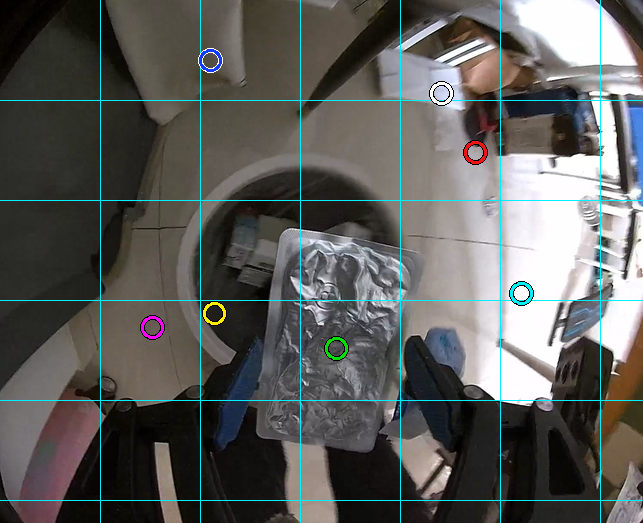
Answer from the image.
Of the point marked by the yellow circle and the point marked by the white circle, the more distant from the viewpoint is the point marked by the white circle.
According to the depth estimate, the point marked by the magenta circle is 44.4 centimeters from the camera.
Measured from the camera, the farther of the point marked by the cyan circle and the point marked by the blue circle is the point marked by the cyan circle.
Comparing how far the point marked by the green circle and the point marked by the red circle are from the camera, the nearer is the point marked by the green circle.
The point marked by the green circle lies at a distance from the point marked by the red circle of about 72.2 centimeters.
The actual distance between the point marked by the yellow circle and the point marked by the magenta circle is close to 29.4 centimeters.
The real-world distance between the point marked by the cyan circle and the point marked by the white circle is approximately 79.0 centimeters.
